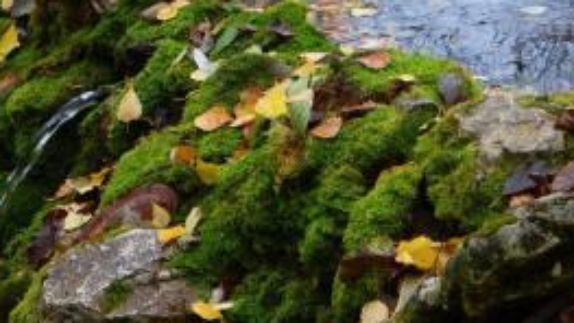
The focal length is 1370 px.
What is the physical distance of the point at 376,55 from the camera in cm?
546

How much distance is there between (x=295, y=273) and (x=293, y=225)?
0.58ft

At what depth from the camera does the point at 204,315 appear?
4987 millimetres

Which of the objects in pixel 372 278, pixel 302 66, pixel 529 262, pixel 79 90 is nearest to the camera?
pixel 529 262

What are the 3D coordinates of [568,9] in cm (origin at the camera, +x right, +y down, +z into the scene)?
(126, -68, 608)

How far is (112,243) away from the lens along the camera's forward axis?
5.32 m

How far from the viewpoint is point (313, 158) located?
5.09 meters

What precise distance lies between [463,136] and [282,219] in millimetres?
869

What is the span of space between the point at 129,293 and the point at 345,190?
2.99 ft

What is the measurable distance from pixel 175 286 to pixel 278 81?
100cm

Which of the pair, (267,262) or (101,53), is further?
(101,53)

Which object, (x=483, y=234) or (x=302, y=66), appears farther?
(x=302, y=66)

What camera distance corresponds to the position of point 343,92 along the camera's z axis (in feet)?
17.5

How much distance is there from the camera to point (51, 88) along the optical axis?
6771 mm

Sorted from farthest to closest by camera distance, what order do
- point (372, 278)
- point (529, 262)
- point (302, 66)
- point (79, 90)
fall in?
point (79, 90), point (302, 66), point (372, 278), point (529, 262)

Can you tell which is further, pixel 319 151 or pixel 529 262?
pixel 319 151

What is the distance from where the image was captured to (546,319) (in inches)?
161

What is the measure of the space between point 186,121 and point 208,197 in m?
0.50

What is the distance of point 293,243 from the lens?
5.13 metres

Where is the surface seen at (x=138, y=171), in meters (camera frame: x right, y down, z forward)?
(-0.62, 0.04, 5.77)

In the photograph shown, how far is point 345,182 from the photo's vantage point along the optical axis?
4.94 meters

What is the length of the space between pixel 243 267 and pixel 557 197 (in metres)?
1.67

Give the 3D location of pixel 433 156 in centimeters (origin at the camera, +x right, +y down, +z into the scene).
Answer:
(50, -2, 466)
